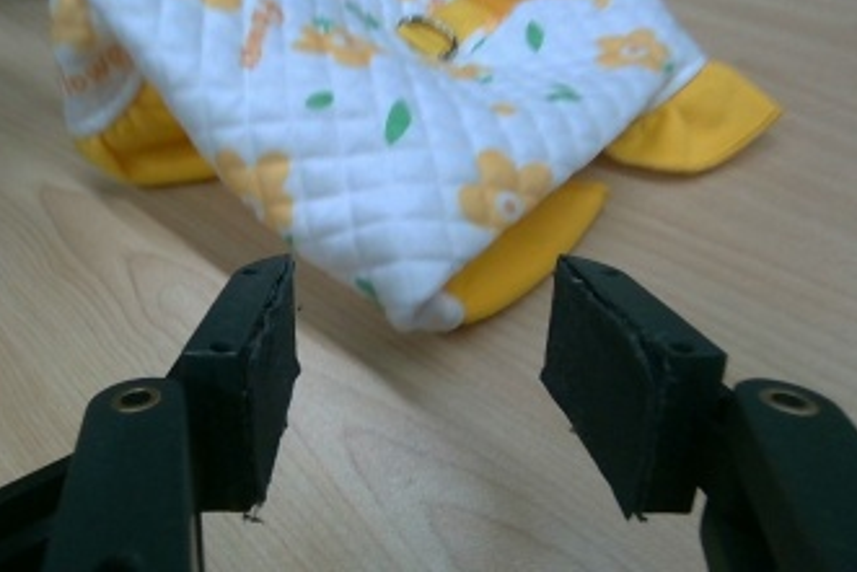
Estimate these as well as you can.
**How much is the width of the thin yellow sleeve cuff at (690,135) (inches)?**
1.1 inches

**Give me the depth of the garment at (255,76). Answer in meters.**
0.151 meters

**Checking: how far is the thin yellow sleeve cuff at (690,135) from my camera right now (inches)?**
7.7 inches

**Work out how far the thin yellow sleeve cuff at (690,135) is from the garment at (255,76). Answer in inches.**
5.8 inches

